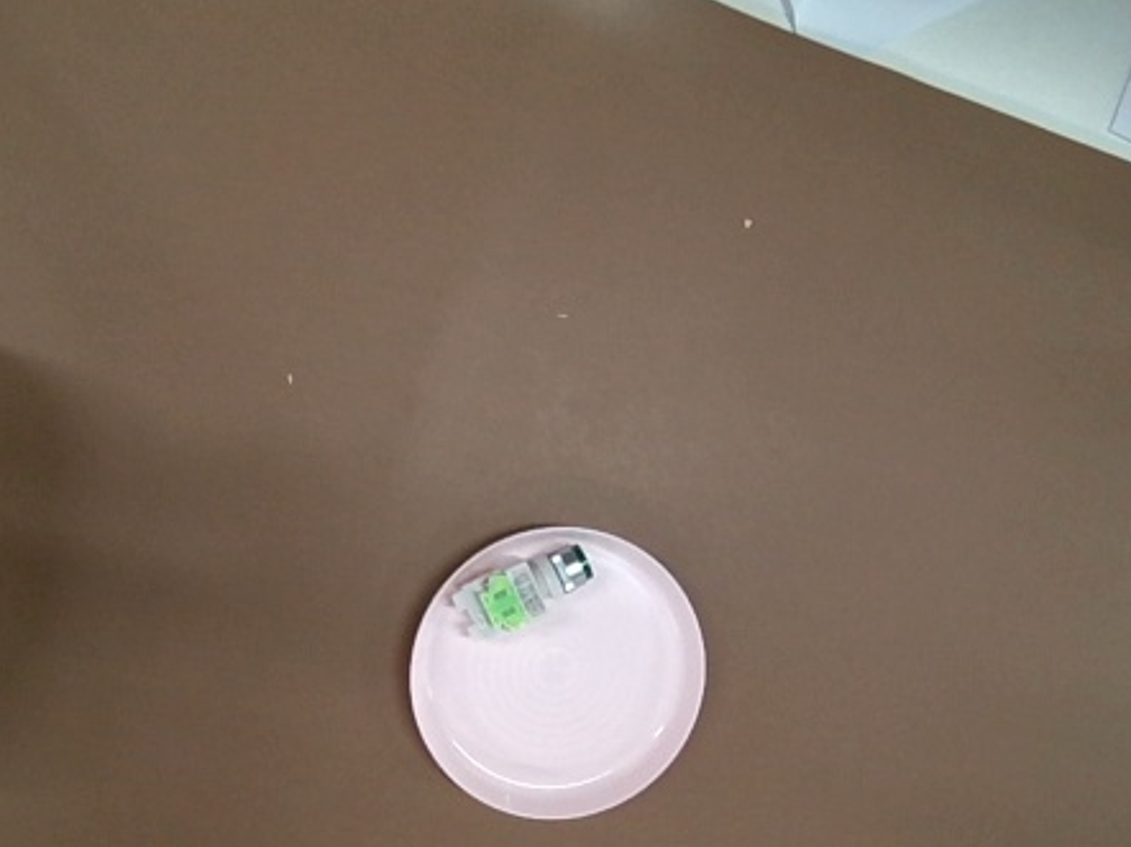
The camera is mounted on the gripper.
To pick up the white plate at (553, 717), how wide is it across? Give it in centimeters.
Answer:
18.4 cm
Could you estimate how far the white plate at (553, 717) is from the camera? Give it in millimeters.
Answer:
627 mm
